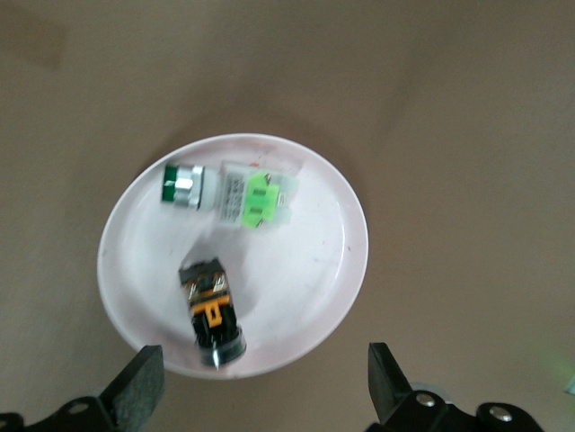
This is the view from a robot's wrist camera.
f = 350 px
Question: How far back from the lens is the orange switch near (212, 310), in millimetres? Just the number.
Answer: 225

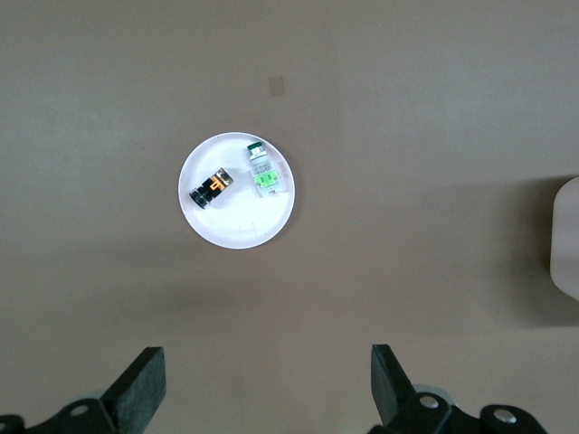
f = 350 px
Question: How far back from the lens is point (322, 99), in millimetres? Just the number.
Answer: 551

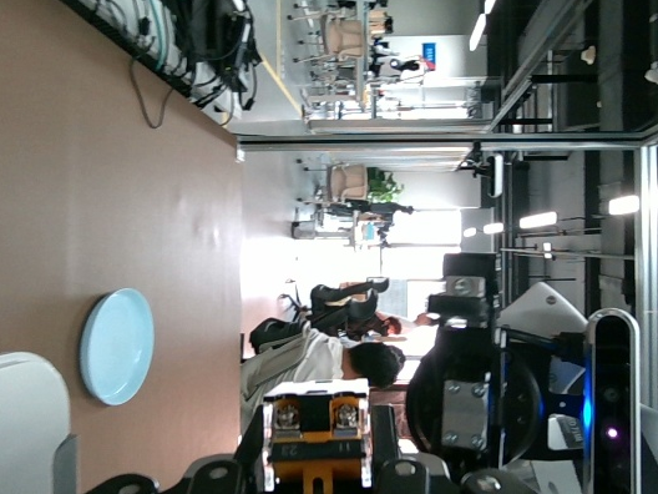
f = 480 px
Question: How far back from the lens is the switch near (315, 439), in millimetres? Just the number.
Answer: 122

